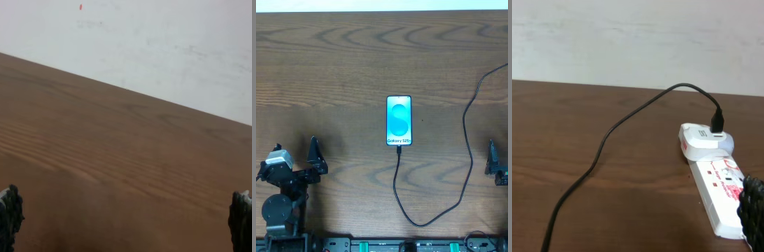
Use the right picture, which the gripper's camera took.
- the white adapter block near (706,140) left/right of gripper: right
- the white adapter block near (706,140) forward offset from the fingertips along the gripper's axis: 217 mm
